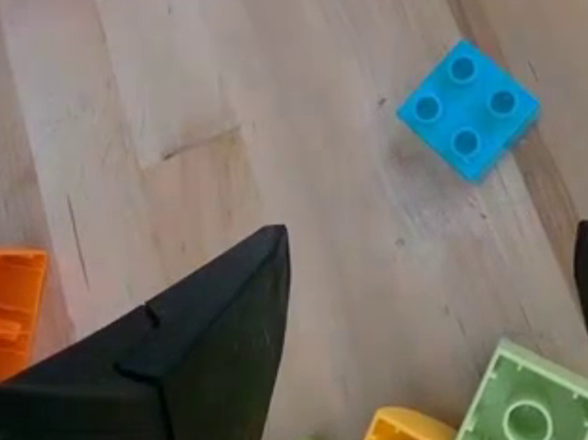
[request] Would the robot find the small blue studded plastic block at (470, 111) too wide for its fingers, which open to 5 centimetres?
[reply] No
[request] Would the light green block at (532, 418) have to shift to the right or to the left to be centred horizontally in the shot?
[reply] Left
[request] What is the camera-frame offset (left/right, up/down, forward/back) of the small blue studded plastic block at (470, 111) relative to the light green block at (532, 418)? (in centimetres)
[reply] Left by 1.5 centimetres; up by 8.6 centimetres; forward by 1.5 centimetres
